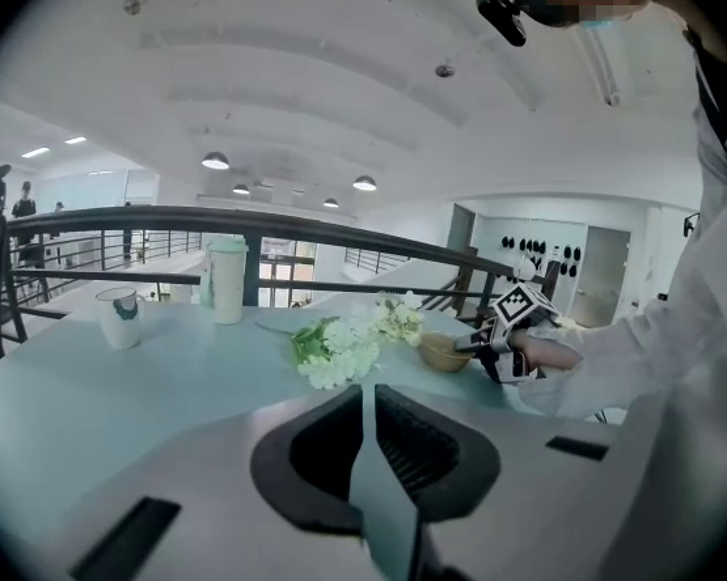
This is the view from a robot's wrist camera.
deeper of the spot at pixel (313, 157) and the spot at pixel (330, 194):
spot at pixel (330, 194)
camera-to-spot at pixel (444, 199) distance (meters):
3.57
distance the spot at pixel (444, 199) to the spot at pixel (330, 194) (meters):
4.10
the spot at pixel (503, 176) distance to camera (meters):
2.35
